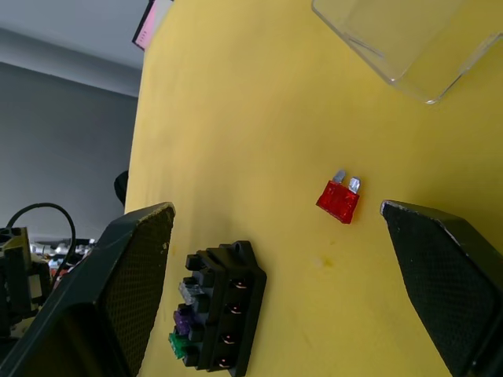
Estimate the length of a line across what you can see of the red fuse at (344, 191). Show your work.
True size ≈ 1.7 cm
Endpoints: (332, 214), (353, 177)
Size in pixels = √((353 - 332)² + (214 - 177)²) = 43 px
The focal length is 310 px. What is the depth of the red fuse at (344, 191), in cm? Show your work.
Distance = focal length × true size / size in pixels = 310 × 1.7 / 43 = 12.3 cm
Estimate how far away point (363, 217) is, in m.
0.119
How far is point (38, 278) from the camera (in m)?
0.248
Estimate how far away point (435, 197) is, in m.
0.096
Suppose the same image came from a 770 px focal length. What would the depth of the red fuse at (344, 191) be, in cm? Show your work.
Distance = focal length × true size / size in pixels = 770 × 1.7 / 43 = 30.4 cm
